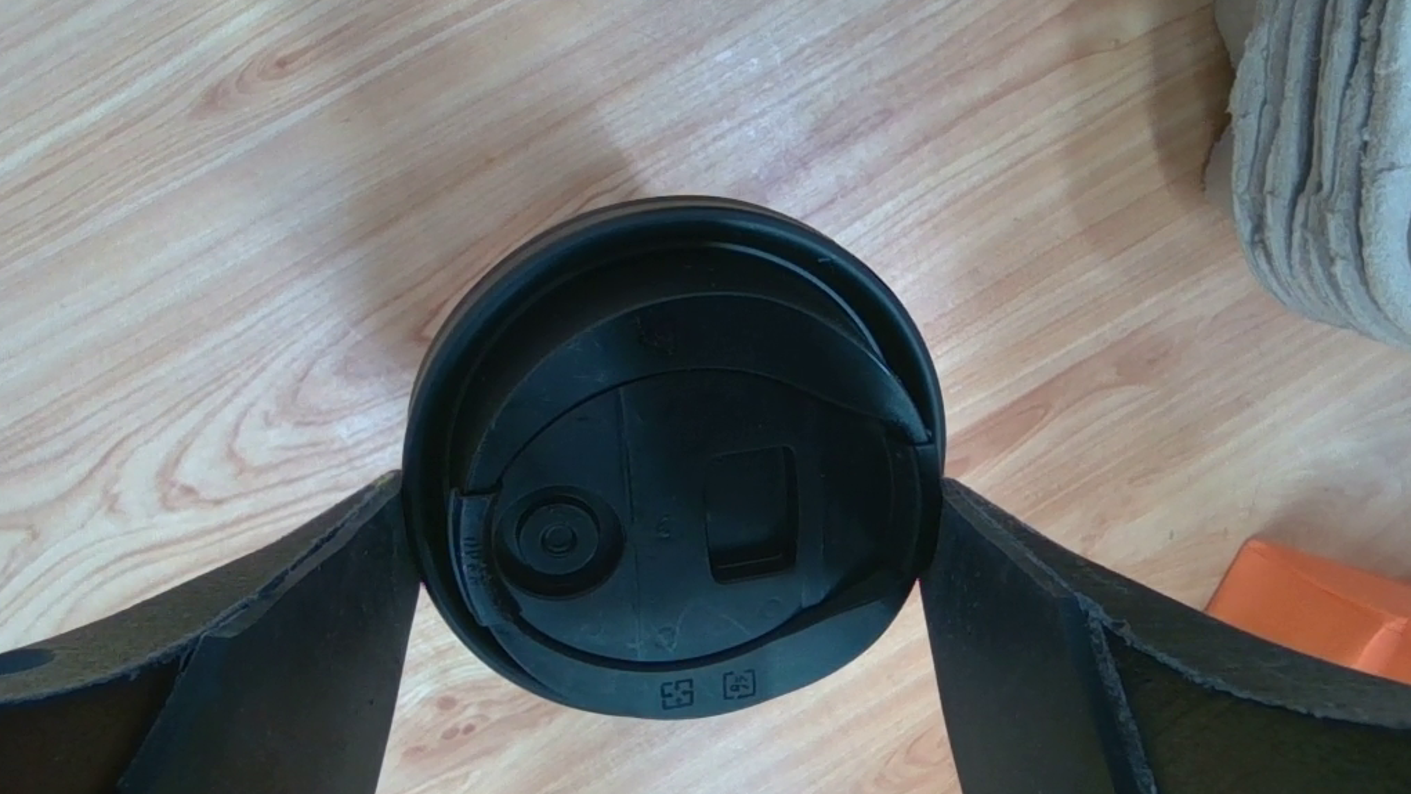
how wide is the takeout coffee, more than 6 cm? -> Yes
Depth comparison between the takeout coffee and the table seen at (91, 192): which is farther? -> The table
